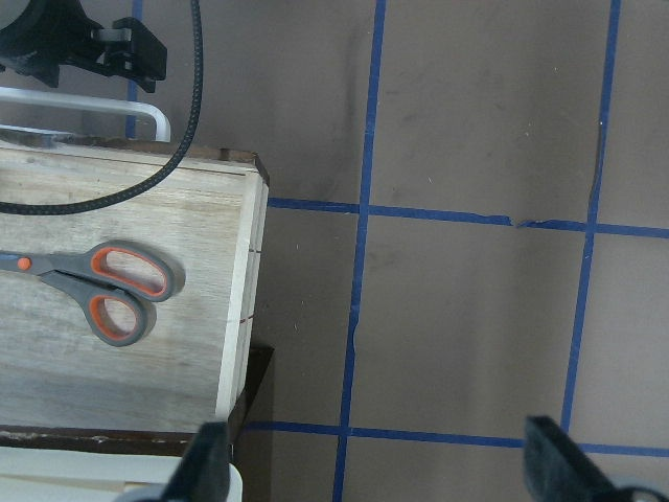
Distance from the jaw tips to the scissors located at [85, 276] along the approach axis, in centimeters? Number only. 22.5
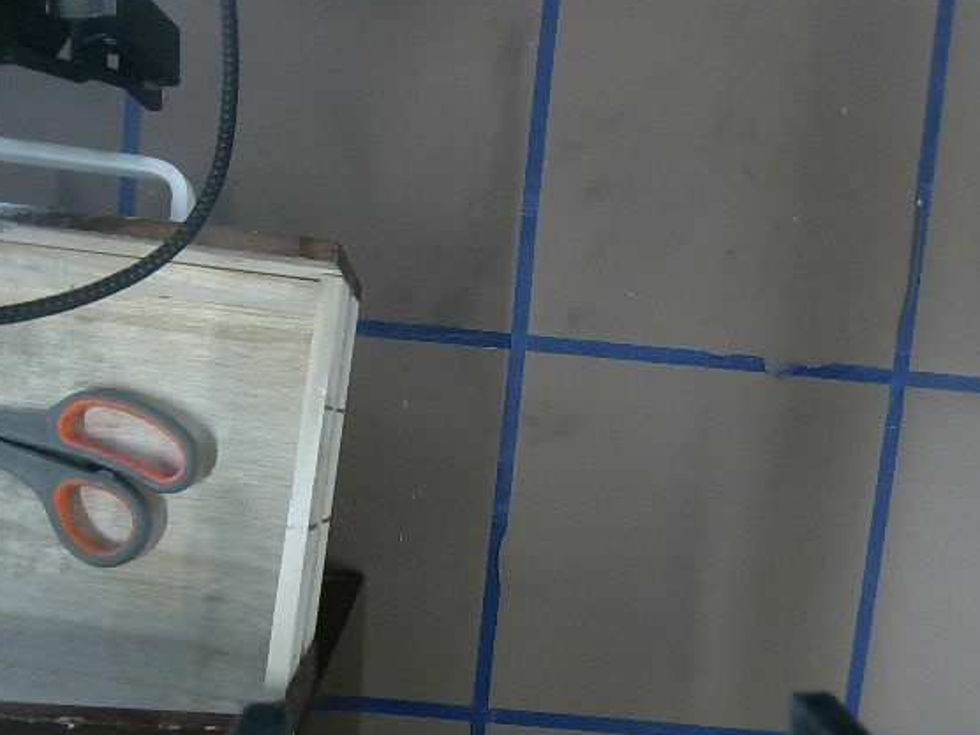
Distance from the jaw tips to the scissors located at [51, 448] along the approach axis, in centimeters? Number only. 22.5
